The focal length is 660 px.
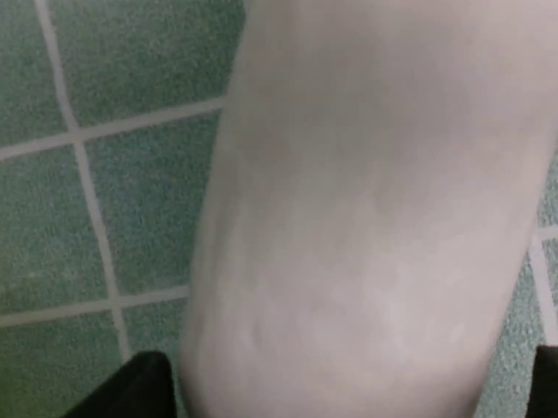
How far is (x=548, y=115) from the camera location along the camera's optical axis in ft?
0.285

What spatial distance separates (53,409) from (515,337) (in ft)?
0.362

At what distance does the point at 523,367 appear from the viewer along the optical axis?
0.131m

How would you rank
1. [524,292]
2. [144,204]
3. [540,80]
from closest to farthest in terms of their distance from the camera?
[540,80], [524,292], [144,204]

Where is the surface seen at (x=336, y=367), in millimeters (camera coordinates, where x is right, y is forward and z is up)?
(8, 90, -22)

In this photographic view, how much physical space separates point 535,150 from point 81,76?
0.342 feet

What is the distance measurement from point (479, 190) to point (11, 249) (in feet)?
0.391

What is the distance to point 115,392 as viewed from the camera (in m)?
0.100

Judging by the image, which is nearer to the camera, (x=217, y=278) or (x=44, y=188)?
(x=217, y=278)

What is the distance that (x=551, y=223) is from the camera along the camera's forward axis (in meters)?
0.127

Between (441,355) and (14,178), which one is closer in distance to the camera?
(441,355)

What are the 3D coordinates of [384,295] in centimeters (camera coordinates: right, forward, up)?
(1.4, 8.8, -1.2)

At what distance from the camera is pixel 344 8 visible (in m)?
0.084

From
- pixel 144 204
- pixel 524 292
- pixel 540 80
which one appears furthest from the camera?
pixel 144 204

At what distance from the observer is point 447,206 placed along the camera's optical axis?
0.086 metres

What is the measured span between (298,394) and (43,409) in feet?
0.323

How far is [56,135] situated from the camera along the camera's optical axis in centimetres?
15.8

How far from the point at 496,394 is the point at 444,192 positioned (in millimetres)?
67

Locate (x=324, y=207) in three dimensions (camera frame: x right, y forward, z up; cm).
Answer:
(0.6, 8.7, 0.0)

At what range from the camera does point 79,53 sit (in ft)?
0.503

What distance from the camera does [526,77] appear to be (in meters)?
0.085

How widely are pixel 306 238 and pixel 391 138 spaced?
0.057 ft

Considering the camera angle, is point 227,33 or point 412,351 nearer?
point 412,351
